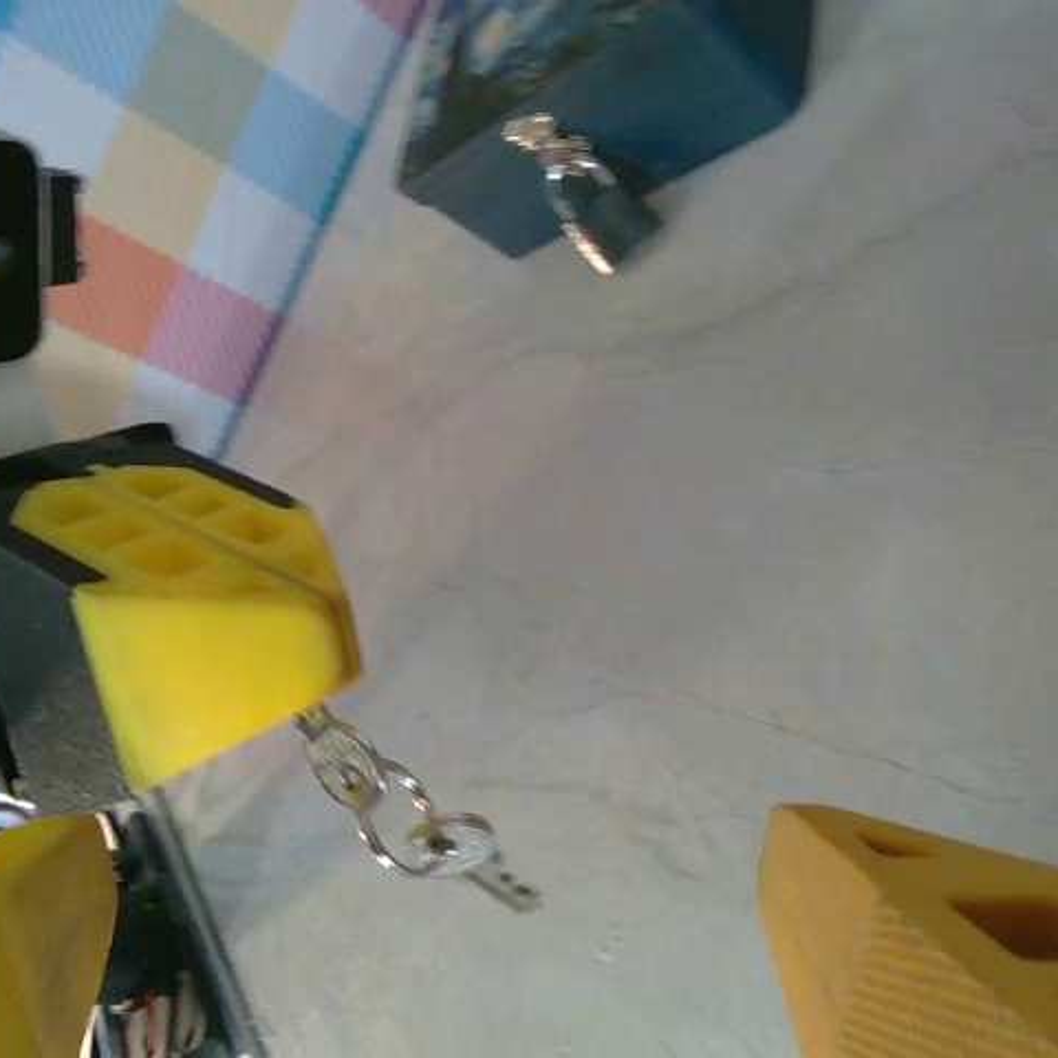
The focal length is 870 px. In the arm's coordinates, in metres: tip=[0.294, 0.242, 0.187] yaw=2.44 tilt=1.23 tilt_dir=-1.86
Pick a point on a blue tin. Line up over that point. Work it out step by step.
Blue tin: pixel (662, 91)
Spot straight below the gripper: (1041, 977)
Error right in the picture ≈ -0.002 m
Error up in the picture ≈ 0.294 m
Picture right, in the arm's axes = (cos(yaw), sin(yaw)) = (cos(2.44), sin(2.44)) = (-0.764, 0.645)
Picture up, in the arm's axes = (-sin(yaw), cos(yaw)) = (-0.645, -0.764)
Move = error right * picture right + error up * picture up = -0.002 * (-0.764, 0.645) + 0.294 * (-0.645, -0.764) = (-0.188, -0.226) m
New position = tip + move = (0.294, 0.242) + (-0.188, -0.226) = (0.106, 0.016) m
Length of the move = sqrt((-0.188)^2 + (-0.226)^2) = 0.294 m
Lined up already (within 0.02 m)? 0.294 >= 0.02, so no
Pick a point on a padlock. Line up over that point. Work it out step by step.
Padlock: pixel (585, 210)
Spot straight below the gripper: (1041, 977)
Error right in the picture ≈ -0.056 m
Error up in the picture ≈ 0.293 m
Picture right, in the arm's axes = (cos(yaw), sin(yaw)) = (cos(2.44), sin(2.44)) = (-0.764, 0.645)
Picture up, in the arm's axes = (-sin(yaw), cos(yaw)) = (-0.645, -0.764)
Move = error right * picture right + error up * picture up = -0.056 * (-0.764, 0.645) + 0.293 * (-0.645, -0.764) = (-0.146, -0.260) m
New position = tip + move = (0.294, 0.242) + (-0.146, -0.260) = (0.148, -0.018) m
Length of the move = sqrt((-0.146)^2 + (-0.260)^2) = 0.298 m
Lined up already (within 0.02 m)? 0.298 >= 0.02, so no
